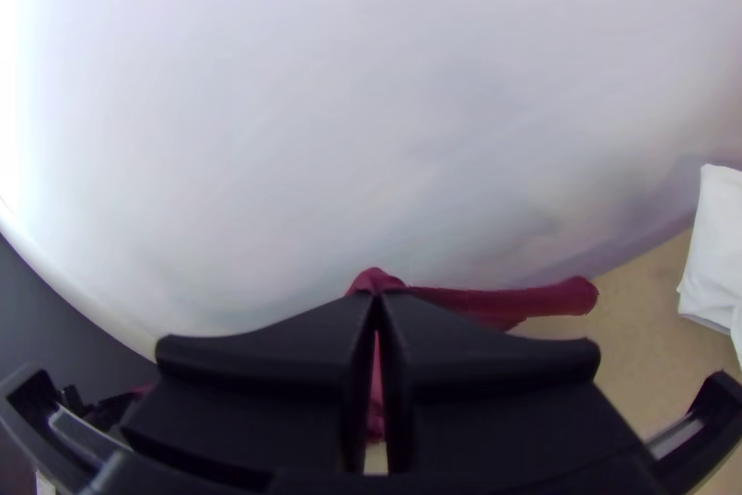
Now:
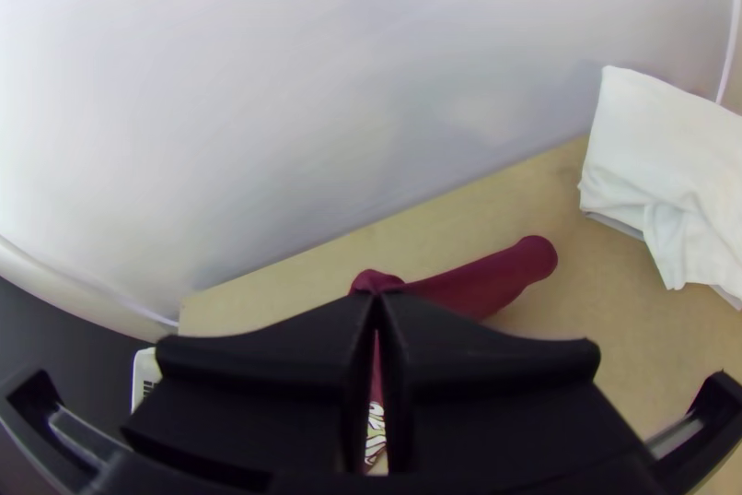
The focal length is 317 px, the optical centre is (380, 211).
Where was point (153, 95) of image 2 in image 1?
[266, 176]
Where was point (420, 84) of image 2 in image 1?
[539, 189]
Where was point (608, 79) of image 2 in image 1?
[707, 179]
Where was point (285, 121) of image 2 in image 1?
[405, 219]
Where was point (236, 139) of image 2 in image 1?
[350, 231]
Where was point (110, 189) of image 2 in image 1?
[203, 255]
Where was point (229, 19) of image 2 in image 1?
[358, 113]
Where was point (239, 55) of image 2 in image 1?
[366, 151]
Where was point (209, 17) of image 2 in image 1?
[336, 107]
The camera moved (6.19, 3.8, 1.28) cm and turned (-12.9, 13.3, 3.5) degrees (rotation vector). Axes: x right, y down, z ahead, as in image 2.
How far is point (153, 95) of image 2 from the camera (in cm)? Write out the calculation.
Same point in image 1: (266, 176)
Lens distortion: too large to triangulate
Estimated depth: about 32.1 cm
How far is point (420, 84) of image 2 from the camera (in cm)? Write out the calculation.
Same point in image 1: (539, 189)
Lens distortion: too large to triangulate
Estimated depth: about 39.0 cm
